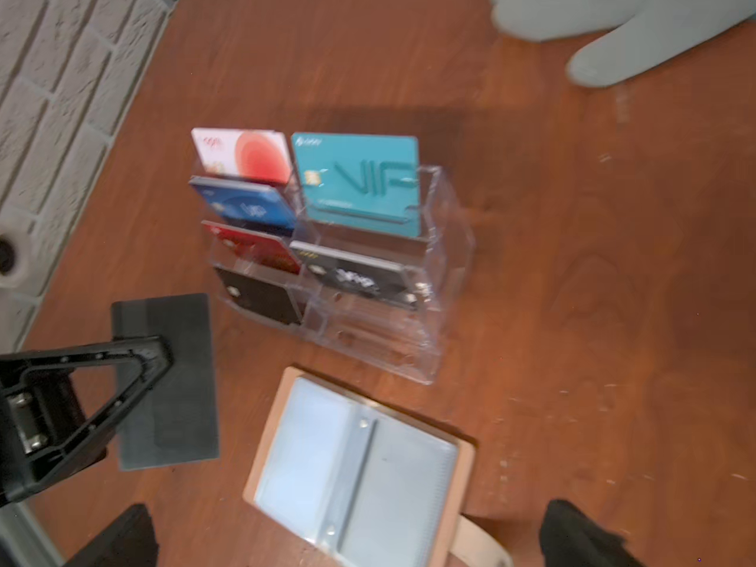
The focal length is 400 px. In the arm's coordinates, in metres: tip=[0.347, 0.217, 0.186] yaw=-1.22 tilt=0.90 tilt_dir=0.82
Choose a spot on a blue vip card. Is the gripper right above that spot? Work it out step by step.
Blue vip card: pixel (356, 170)
Where the gripper would land: (490, 463)
Offset right in the image ≈ -0.043 m
Offset up in the image ≈ 0.159 m
Image right, in the arm's axes = (cos(yaw), sin(yaw)) = (cos(-1.22), sin(-1.22)) = (0.344, -0.939)
Image up, in the arm's axes = (-sin(yaw), cos(yaw)) = (0.939, 0.344)
Move = offset right * image right + offset up * image up = -0.043 * (0.344, -0.939) + 0.159 * (0.939, 0.344) = (0.135, 0.095) m
New position = tip + move = (0.347, 0.217) + (0.135, 0.095) = (0.482, 0.312) m
Distance to move = sqrt(0.135^2 + 0.095^2) = 0.165 m
Lined up (within 0.02 m)? 0.165 >= 0.02, so no
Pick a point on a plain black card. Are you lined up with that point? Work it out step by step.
Plain black card: pixel (167, 433)
Where the gripper would land: (490, 463)
Offset right in the image ≈ -0.142 m
Offset up in the image ≈ 0.019 m
Image right, in the arm's axes = (cos(yaw), sin(yaw)) = (cos(-1.22), sin(-1.22)) = (0.344, -0.939)
Image up, in the arm's axes = (-sin(yaw), cos(yaw)) = (0.939, 0.344)
Move = offset right * image right + offset up * image up = -0.142 * (0.344, -0.939) + 0.019 * (0.939, 0.344) = (-0.031, 0.140) m
New position = tip + move = (0.347, 0.217) + (-0.031, 0.140) = (0.316, 0.357) m
Distance to move = sqrt((-0.031)^2 + 0.140^2) = 0.143 m
Lined up (within 0.02 m)? 0.143 >= 0.02, so no
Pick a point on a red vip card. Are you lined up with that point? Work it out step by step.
Red vip card: pixel (262, 249)
Where the gripper would land: (490, 463)
Offset right in the image ≈ -0.148 m
Offset up in the image ≈ 0.149 m
Image right, in the arm's axes = (cos(yaw), sin(yaw)) = (cos(-1.22), sin(-1.22)) = (0.344, -0.939)
Image up, in the arm's axes = (-sin(yaw), cos(yaw)) = (0.939, 0.344)
Move = offset right * image right + offset up * image up = -0.148 * (0.344, -0.939) + 0.149 * (0.939, 0.344) = (0.089, 0.190) m
New position = tip + move = (0.347, 0.217) + (0.089, 0.190) = (0.436, 0.407) m
Distance to move = sqrt(0.089^2 + 0.190^2) = 0.210 m
Lined up (within 0.02 m)? 0.210 >= 0.02, so no
